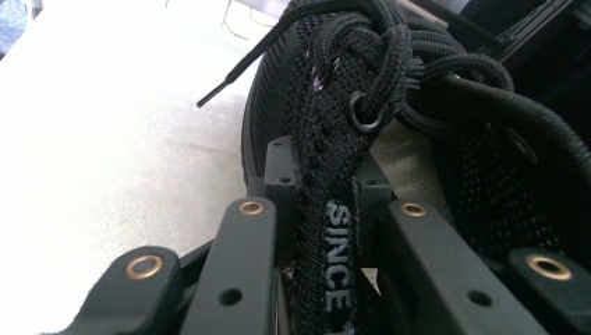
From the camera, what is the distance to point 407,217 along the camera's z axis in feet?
0.234

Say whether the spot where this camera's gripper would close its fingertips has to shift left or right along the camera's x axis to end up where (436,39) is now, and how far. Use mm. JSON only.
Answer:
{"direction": "right", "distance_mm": 39}

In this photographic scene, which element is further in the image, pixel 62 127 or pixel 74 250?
pixel 62 127

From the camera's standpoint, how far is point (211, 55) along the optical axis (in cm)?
53.8

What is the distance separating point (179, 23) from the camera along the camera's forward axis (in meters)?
0.549

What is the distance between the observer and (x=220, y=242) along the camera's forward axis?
64 millimetres

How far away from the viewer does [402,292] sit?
0.068 m

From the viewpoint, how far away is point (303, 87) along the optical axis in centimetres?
10.5

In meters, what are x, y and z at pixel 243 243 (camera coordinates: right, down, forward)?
(-0.011, 0.016, 0.063)

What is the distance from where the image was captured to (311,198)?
0.082 metres

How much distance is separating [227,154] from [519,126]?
1.239 feet

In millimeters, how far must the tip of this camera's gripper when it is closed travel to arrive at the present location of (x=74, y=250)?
284

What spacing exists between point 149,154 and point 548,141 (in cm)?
38.2

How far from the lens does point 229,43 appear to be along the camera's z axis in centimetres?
58.5

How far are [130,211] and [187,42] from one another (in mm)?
335

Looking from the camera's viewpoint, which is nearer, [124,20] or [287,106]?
[287,106]

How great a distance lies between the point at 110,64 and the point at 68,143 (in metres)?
0.146

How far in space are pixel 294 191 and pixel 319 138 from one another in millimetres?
16

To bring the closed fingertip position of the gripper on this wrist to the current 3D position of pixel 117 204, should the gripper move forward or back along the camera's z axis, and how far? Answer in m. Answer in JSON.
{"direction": "forward", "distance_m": 0.210}

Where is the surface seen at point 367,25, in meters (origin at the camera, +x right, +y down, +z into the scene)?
(0.022, -0.044, 0.093)

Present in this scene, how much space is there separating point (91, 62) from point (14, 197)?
215 mm

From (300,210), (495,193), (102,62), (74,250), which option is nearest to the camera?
(300,210)

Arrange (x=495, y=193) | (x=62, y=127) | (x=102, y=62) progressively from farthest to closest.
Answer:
(x=102, y=62) > (x=62, y=127) > (x=495, y=193)

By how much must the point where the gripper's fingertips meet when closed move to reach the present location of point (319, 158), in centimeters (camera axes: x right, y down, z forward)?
(-0.3, -0.5, -2.8)

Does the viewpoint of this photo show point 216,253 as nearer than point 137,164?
Yes

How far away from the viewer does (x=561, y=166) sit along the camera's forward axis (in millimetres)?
82

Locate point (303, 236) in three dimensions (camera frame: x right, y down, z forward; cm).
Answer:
(0.2, 1.8, 8.0)
